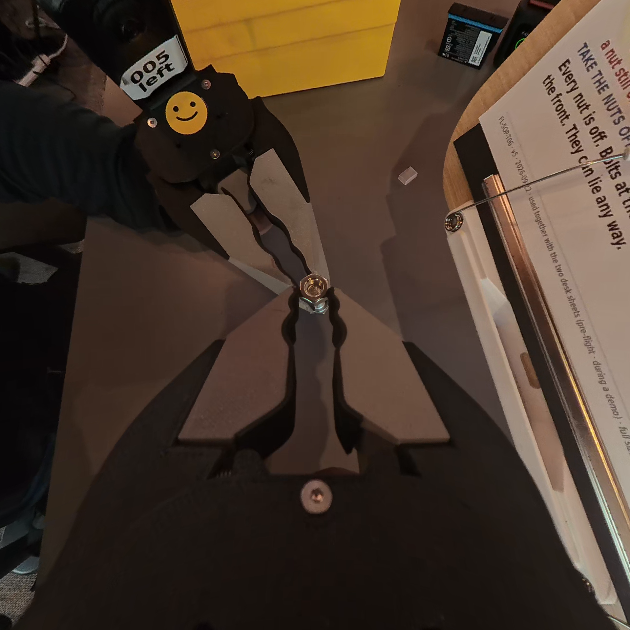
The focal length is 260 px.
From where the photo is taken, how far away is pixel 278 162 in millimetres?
167

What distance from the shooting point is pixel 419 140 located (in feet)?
0.926

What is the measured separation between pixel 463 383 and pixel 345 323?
0.591 ft

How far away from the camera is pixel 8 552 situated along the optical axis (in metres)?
0.433

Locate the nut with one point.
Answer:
(313, 285)

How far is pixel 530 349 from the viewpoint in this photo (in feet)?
0.467

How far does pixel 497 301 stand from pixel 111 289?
35.7 cm

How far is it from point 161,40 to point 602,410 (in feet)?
0.891

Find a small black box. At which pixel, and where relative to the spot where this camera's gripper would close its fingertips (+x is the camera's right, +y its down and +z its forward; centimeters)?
[472, 34], offset (16.0, -27.1, 11.5)

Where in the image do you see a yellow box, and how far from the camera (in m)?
[283, 41], 0.257 m

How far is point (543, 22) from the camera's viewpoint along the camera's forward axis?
0.437ft

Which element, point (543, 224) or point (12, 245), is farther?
point (12, 245)

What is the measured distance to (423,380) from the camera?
3.16 inches

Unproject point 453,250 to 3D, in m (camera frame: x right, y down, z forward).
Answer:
(0.086, -0.040, 0.164)

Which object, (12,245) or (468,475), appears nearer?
(468,475)

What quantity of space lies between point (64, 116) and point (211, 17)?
0.546ft

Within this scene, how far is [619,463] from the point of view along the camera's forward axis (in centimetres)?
11.9

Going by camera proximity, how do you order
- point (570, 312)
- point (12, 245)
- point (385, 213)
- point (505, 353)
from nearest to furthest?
point (570, 312) < point (505, 353) < point (385, 213) < point (12, 245)

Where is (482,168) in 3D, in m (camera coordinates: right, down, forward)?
(0.102, -0.090, 0.161)

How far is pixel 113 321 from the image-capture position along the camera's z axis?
0.924ft
